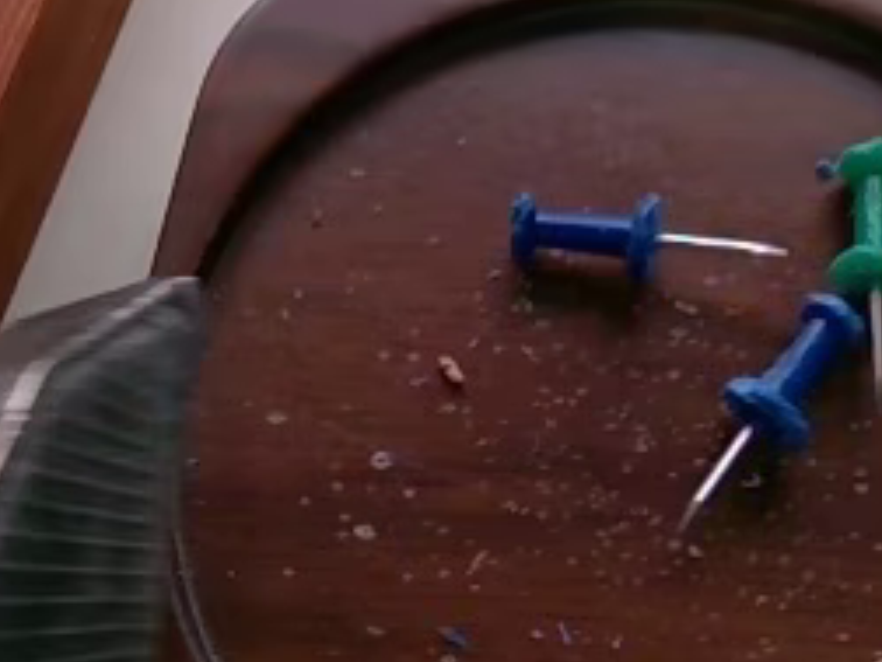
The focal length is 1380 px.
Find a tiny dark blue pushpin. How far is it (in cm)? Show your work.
Pixel: (764, 404)
Edges: (693, 494), (856, 316)
Apparent size = √((856 − 693)² + (494 − 316)²) = 241 px
True size ≈ 2.0 cm
Depth = focal length × true size ÷ apparent size = 1380 × 2.0 ÷ 241 = 11.5 cm
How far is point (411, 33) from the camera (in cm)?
12.3
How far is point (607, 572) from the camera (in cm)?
11.3
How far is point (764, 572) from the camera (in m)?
0.111
